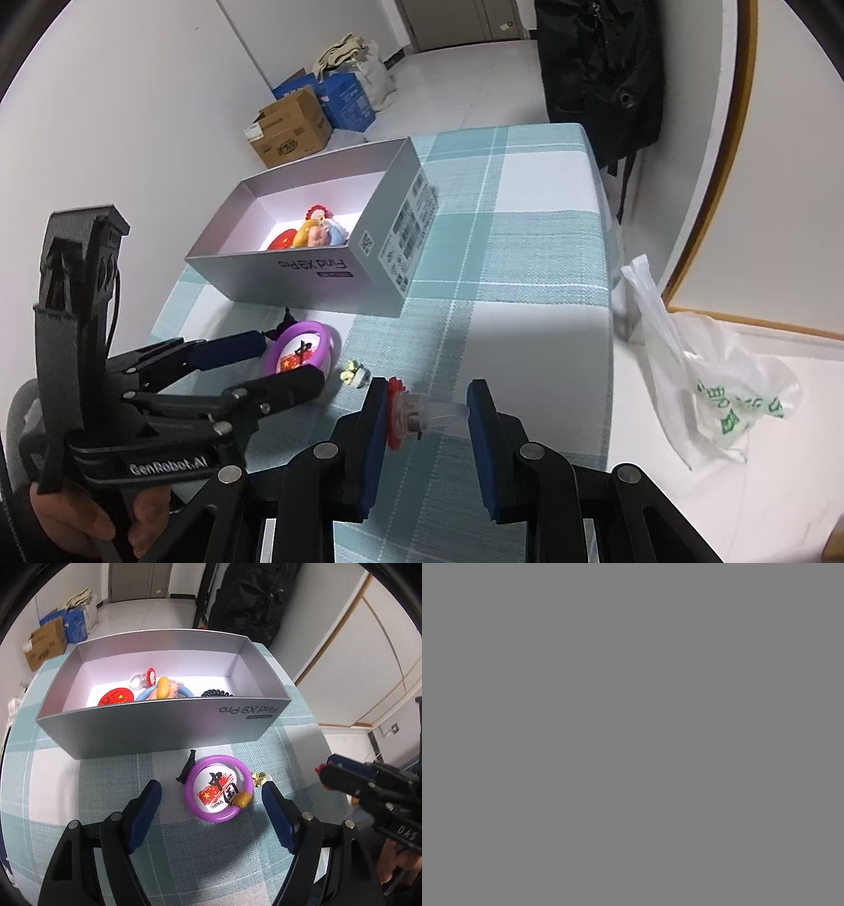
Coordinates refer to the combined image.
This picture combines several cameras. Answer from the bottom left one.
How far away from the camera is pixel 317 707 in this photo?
0.523 metres

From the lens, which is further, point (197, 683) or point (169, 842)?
point (197, 683)

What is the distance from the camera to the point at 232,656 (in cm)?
16.8

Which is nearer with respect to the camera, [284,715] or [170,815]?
[170,815]

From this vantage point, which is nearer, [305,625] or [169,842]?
[169,842]

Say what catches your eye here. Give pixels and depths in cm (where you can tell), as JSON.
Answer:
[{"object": "purple ring bracelet", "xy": [190, 782]}, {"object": "red badge", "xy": [114, 697], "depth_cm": 14.0}, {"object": "silver box", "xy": [158, 727], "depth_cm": 10.1}, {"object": "amber bead", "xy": [243, 799], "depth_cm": 10.7}, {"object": "black coil tie", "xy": [216, 693]}, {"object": "blue ring", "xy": [143, 693]}]

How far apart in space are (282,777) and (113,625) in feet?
5.281

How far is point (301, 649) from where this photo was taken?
31.8cm

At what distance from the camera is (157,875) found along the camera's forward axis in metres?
0.085

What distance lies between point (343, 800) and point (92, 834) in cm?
24.9

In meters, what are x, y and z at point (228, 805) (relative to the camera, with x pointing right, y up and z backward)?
(0.013, -0.049, -0.119)

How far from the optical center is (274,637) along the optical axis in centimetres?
38.0

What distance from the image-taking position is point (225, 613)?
1.146 feet

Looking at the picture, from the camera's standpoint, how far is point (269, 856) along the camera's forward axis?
107mm

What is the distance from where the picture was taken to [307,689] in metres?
0.419

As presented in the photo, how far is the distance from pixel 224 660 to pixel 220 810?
15.8cm

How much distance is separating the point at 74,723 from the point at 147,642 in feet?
0.347

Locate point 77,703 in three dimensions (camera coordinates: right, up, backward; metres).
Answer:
(-0.130, 0.038, -0.115)
